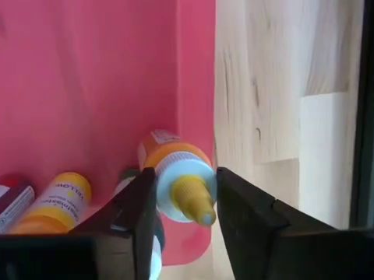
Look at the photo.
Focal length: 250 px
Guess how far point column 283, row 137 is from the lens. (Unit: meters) 0.23 meters
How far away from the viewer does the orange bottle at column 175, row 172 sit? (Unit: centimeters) 10 centimeters
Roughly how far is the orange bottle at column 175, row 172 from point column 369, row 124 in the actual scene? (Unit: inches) 8 inches
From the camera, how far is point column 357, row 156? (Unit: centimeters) 24 centimeters
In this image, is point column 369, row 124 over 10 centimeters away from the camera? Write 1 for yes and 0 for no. 1
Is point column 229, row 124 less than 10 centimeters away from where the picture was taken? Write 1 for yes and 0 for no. 0
